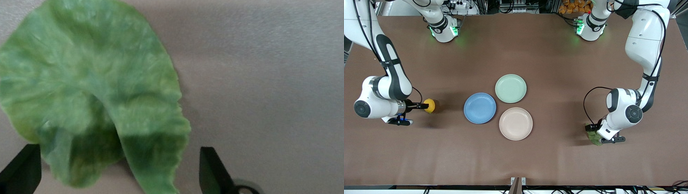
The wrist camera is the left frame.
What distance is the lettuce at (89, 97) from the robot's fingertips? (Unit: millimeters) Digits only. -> 43
